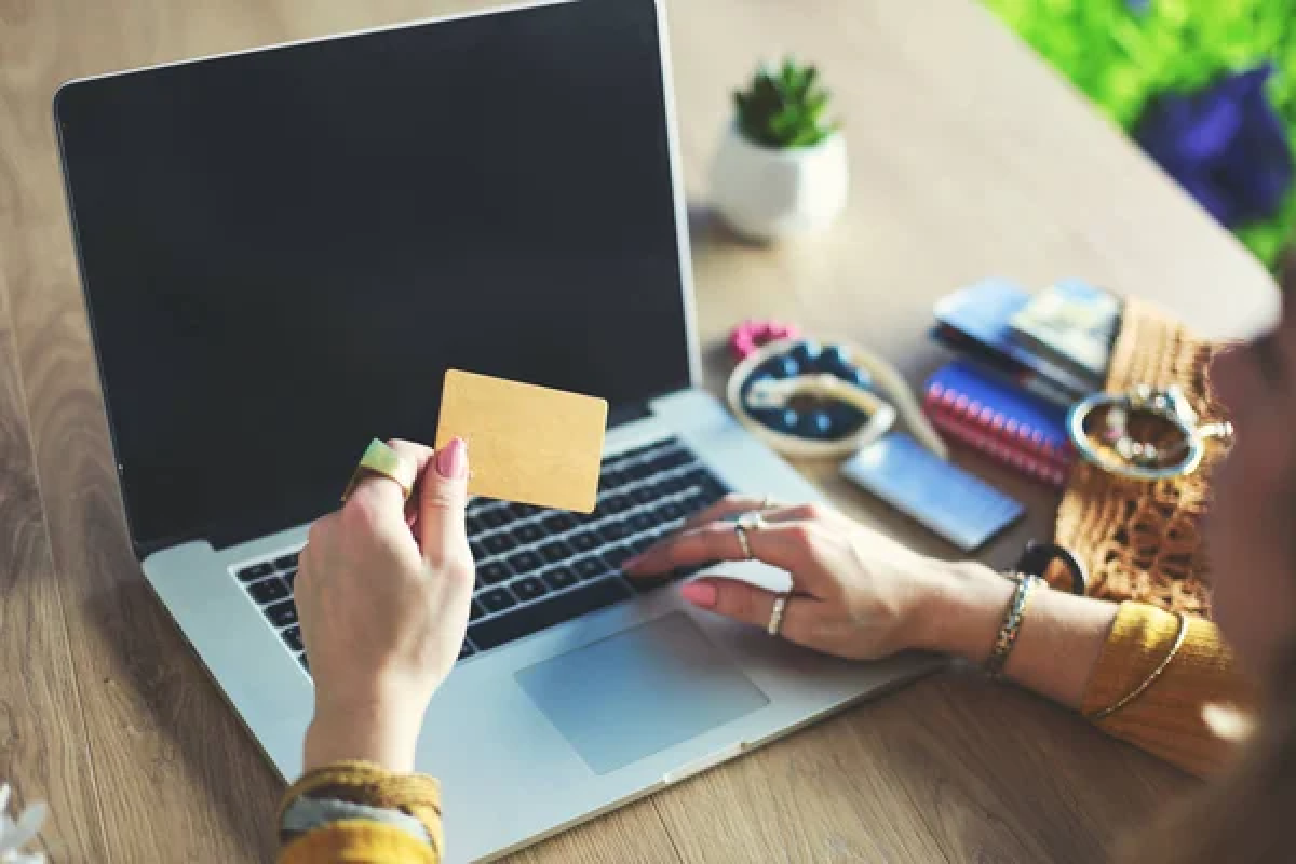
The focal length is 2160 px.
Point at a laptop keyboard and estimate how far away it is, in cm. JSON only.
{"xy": [543, 549], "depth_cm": 118.9}
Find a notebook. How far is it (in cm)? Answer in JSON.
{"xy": [999, 340], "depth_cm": 135.6}
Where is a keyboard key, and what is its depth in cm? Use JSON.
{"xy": [547, 612], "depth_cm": 116.1}
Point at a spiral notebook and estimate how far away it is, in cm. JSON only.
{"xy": [1001, 422], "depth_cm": 131.7}
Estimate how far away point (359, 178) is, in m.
1.155
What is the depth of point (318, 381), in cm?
117.1
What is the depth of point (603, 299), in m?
1.250
